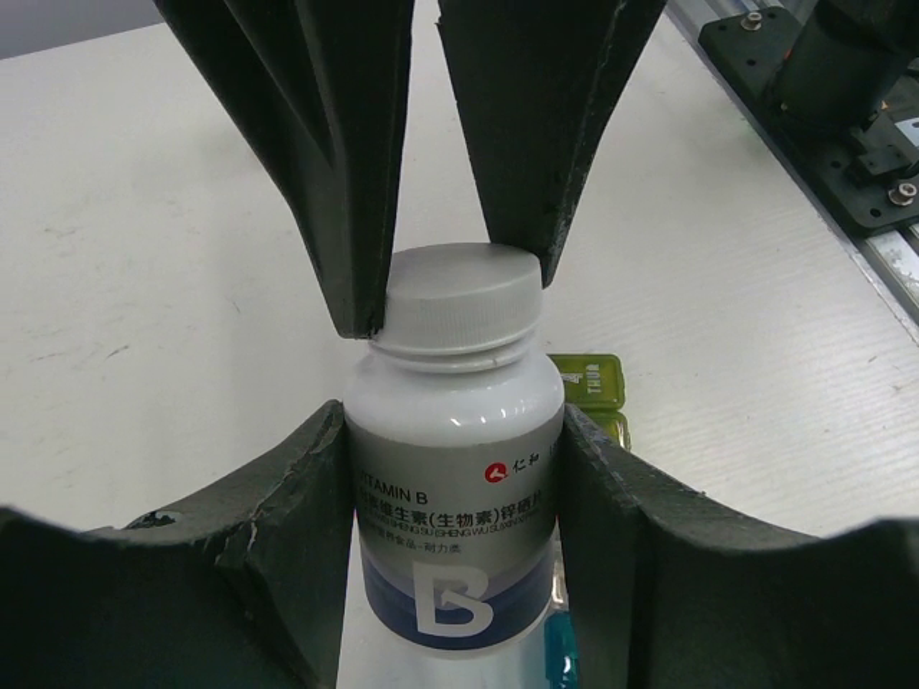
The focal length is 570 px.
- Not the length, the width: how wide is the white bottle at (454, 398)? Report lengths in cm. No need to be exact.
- 4 centimeters
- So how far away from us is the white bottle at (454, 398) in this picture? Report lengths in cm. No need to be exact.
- 11 centimeters
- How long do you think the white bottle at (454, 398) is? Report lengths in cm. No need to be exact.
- 9 centimeters
